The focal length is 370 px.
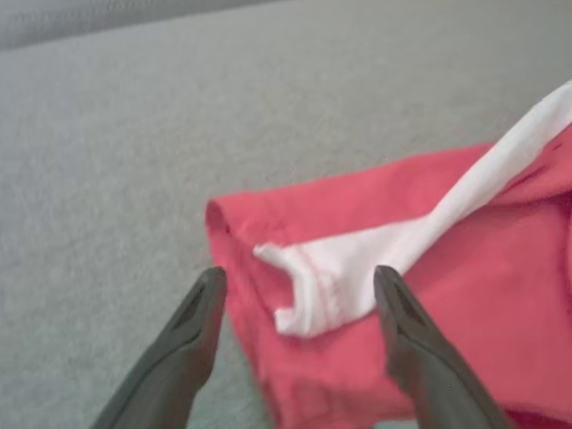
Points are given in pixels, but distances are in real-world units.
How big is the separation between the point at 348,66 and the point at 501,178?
0.421 feet

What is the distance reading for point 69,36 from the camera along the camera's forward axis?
37.2 centimetres

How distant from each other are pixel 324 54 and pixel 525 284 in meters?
0.18

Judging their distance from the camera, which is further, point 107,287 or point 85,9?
point 85,9

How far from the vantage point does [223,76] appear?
0.729 feet

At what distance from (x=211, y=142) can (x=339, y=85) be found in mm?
88

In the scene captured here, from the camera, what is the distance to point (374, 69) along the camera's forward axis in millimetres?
237

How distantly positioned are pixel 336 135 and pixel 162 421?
156 millimetres

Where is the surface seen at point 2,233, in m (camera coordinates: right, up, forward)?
(-0.107, -0.007, 0.141)

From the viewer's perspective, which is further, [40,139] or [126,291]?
[40,139]

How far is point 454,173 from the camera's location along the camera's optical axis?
0.16 m

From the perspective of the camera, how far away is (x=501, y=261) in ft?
0.47

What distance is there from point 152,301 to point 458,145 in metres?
0.17

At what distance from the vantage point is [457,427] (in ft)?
0.18

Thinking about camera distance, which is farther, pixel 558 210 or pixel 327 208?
pixel 558 210

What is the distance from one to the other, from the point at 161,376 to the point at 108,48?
0.779 ft

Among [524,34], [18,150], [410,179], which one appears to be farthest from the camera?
[524,34]

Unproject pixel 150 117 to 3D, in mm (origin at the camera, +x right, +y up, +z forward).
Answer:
(-68, 48, 192)

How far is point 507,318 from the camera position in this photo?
0.13 meters

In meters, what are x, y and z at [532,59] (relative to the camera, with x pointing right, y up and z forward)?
(0.183, 0.115, 0.274)

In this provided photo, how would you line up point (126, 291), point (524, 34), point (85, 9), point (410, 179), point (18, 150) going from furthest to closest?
point (85, 9), point (524, 34), point (18, 150), point (410, 179), point (126, 291)

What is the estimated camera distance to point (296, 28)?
0.28 meters

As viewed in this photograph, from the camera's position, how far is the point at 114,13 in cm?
38.7
